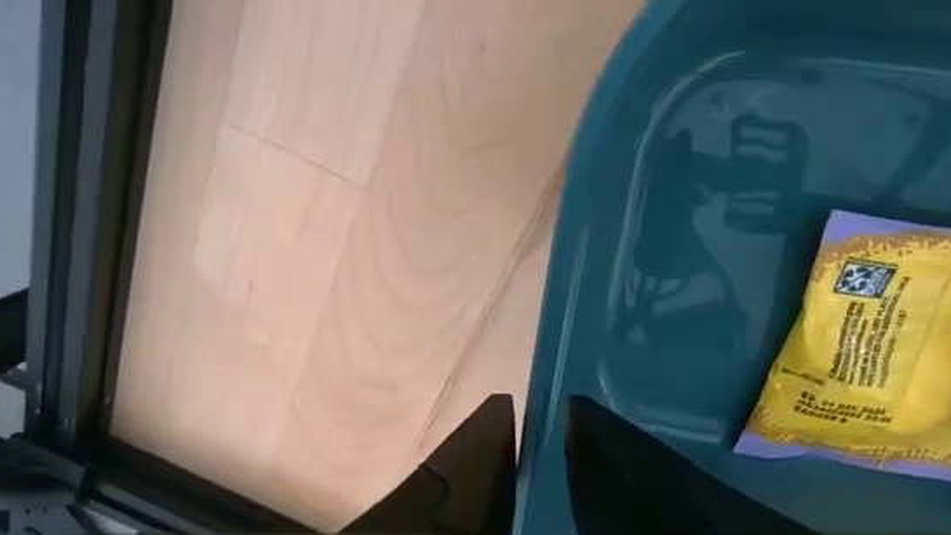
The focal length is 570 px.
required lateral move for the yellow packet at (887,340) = Right
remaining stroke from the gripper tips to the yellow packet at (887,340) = 3.6 centimetres
